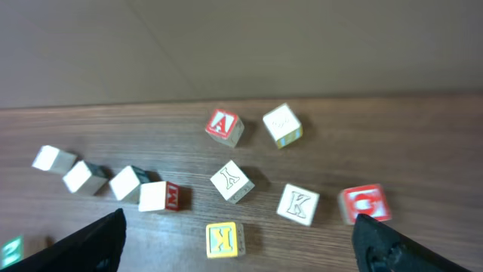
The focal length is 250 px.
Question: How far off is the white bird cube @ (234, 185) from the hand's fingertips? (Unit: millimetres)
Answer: 148 mm.

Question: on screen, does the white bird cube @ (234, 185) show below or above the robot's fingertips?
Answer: Above.

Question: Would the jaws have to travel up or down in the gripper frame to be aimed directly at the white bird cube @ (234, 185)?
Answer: Down.

